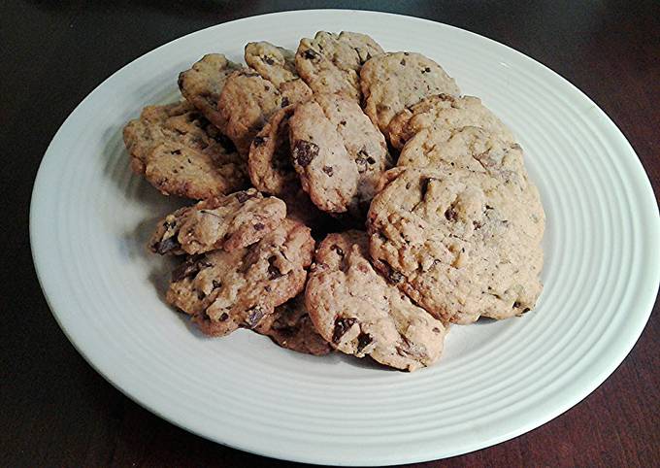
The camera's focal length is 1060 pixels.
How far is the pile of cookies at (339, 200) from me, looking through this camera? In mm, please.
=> About 451 mm.
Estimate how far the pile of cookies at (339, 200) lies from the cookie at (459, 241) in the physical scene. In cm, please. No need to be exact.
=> About 5 cm.
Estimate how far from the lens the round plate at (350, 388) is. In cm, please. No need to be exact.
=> About 43 cm.
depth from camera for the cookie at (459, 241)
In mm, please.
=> About 438 mm.
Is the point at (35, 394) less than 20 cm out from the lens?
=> No.
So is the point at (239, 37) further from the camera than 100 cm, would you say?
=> No.
